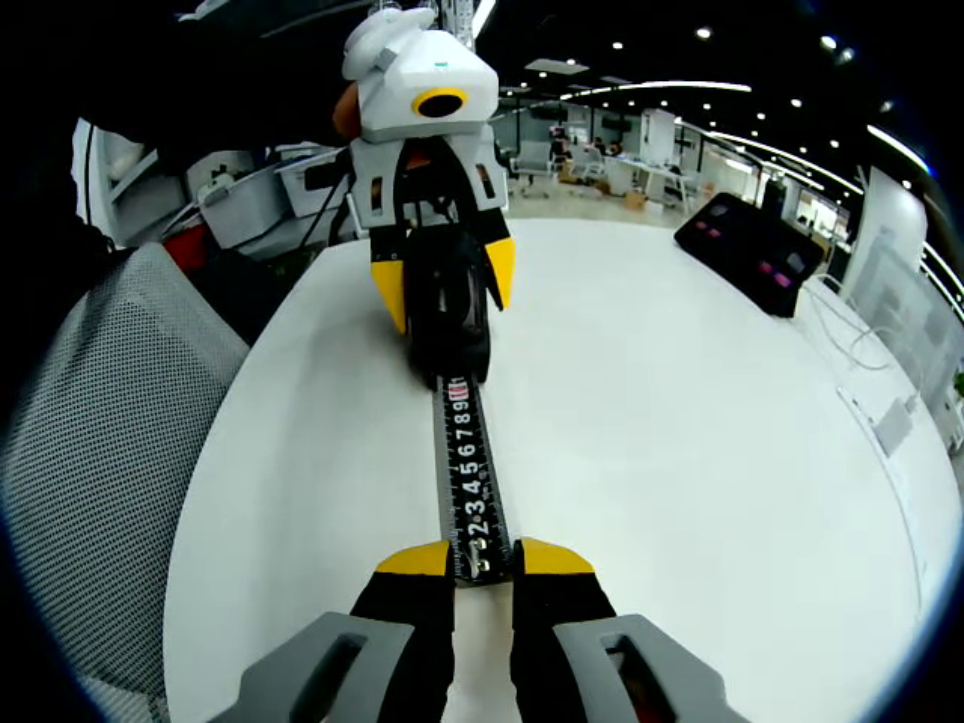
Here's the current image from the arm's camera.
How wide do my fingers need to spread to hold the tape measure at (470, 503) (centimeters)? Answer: The physical width of the tape measure at (470, 503) comes out to 2.4 centimeters.
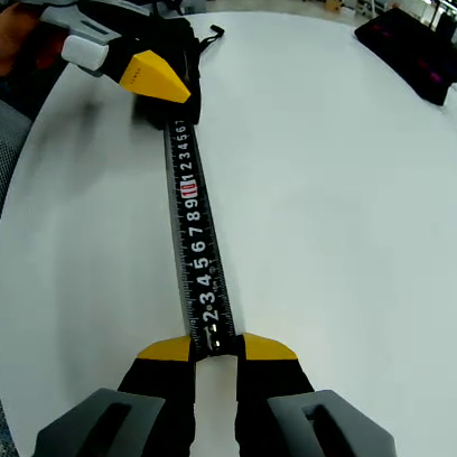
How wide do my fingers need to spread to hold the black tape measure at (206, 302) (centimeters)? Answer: The physical width of the black tape measure at (206, 302) comes out to 2.4 centimeters.
